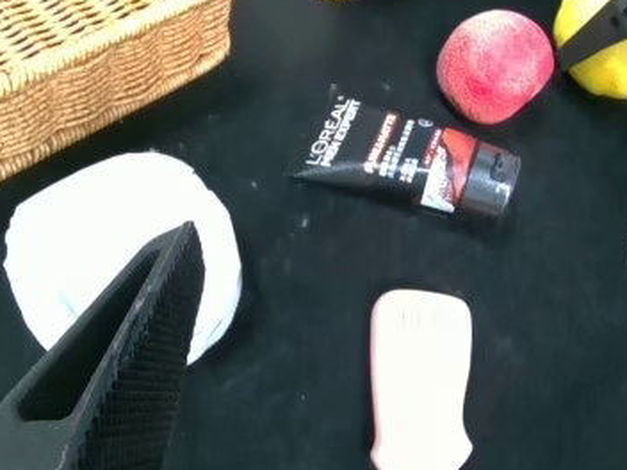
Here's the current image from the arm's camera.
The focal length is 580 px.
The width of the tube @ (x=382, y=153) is two inches.
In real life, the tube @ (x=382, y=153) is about five inches long.
